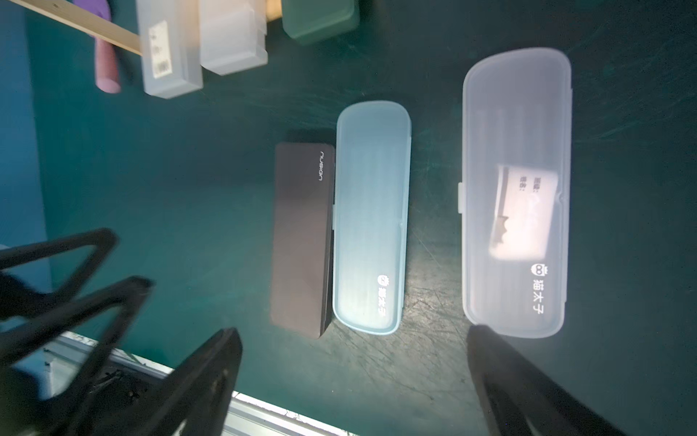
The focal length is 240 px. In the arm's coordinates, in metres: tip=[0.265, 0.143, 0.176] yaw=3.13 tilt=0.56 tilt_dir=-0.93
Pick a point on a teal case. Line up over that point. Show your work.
Teal case: pixel (374, 126)
Where the gripper would land: (406, 259)
Gap right in the image ≈ -0.030 m
Gap up in the image ≈ 0.121 m
Image right, in the arm's axes = (cos(yaw), sin(yaw)) = (cos(3.13), sin(3.13)) = (-1.000, 0.012)
Image up, in the arm's axes = (-sin(yaw), cos(yaw)) = (-0.012, -1.000)
Move = gap right × image right + gap up × image up = -0.030 × (-1.000, 0.012) + 0.121 × (-0.012, -1.000) = (0.029, -0.121) m
New position = tip + move = (0.265, 0.143) + (0.029, -0.121) = (0.294, 0.022) m
Distance to move = √(0.029² + (-0.121)²) = 0.124 m
Lined up before moving (within 0.02 m)? 0.124 ≥ 0.02, so no
